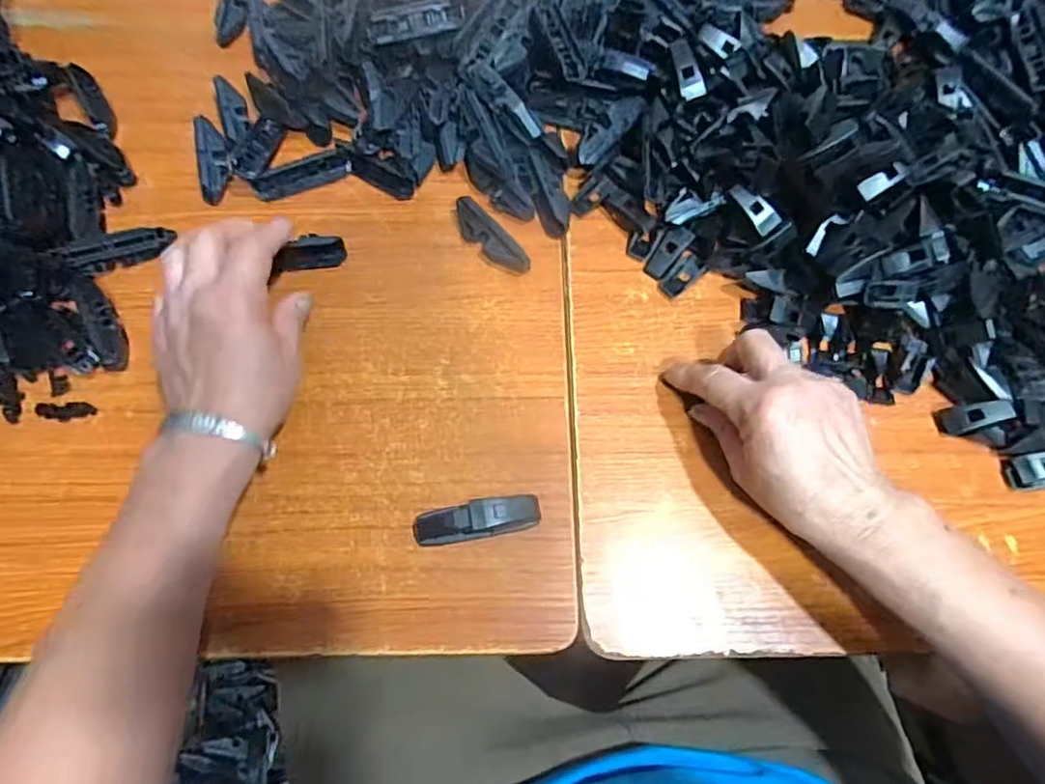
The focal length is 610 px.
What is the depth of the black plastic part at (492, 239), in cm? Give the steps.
Edge pixels: (455, 202), (526, 272)
Real span ≈ 7.3 cm
Span in the image = √((526 - 455)² + (272 - 202)²) = 100 px
Distance = focal length × real span / span in the image = 610 × 7.3 / 100 = 44.5 cm
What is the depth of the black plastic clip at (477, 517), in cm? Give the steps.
Edge pixels: (412, 532), (539, 506)
Real span ≈ 7.9 cm
Span in the image = √((539 - 412)² + (532 - 506)²) = 130 px
Distance = focal length × real span / span in the image = 610 × 7.9 / 130 = 37.1 cm
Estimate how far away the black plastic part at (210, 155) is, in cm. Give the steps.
Edge pixels: (203, 116), (213, 206)
Real span ≈ 7.0 cm
Span in the image = √((213 - 203)² + (206 - 116)²) = 91 px
Distance = focal length × real span / span in the image = 610 × 7.0 / 91 = 46.9 cm
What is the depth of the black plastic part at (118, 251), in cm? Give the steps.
Edge pixels: (66, 262), (177, 236)
Real span ≈ 8.1 cm
Span in the image = √((177 - 66)² + (262 - 236)²) = 114 px
Distance = focal length × real span / span in the image = 610 × 8.1 / 114 = 43.3 cm
